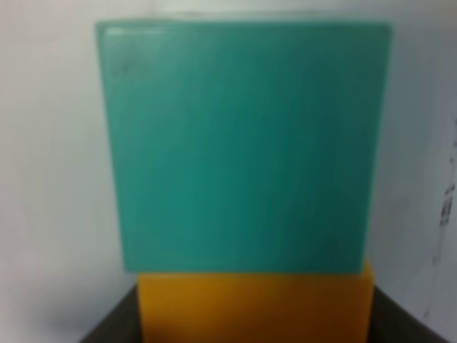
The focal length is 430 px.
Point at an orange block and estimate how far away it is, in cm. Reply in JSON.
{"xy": [184, 307], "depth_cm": 9.3}
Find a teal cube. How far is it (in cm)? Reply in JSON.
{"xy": [243, 121], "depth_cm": 7.8}
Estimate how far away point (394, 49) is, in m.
0.113
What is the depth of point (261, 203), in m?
0.084
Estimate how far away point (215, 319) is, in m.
0.093
